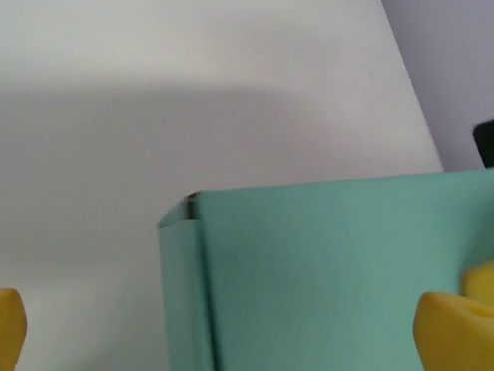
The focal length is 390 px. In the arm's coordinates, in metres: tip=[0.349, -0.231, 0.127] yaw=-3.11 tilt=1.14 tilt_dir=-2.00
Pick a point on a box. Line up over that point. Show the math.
Box: at (295, 284)
Going straight down, the gripper lands at: (195, 315)
Error right in the image: about 0.028 m
Error up in the image: about 0.010 m
Image right, in the arm's axes = (cos(yaw), sin(yaw)) = (cos(-3.11), sin(-3.11)) = (-1.000, -0.032)
Image up, in the arm's axes = (-sin(yaw), cos(yaw)) = (0.032, -1.000)
Move = error right * image right + error up * image up = 0.028 * (-1.000, -0.032) + 0.010 * (0.032, -1.000) = (-0.028, -0.011) m
Target = tip + move = (0.349, -0.231) + (-0.028, -0.011) = (0.321, -0.242) m
Distance to move = sqrt((-0.028)^2 + (-0.011)^2) = 0.030 m
Lined up already (within 0.02 m)? 0.030 >= 0.02, so no
